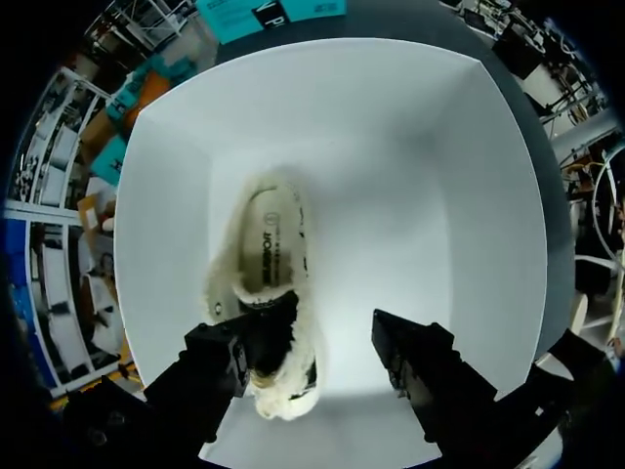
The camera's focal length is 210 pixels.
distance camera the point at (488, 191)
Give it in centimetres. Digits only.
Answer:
12.3
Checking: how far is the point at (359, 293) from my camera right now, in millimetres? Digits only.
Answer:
214
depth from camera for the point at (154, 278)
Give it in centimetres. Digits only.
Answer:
13.1
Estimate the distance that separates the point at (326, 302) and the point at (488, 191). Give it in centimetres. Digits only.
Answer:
19.3
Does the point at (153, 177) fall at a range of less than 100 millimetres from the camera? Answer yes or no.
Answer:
No.
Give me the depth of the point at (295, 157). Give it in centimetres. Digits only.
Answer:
22.8
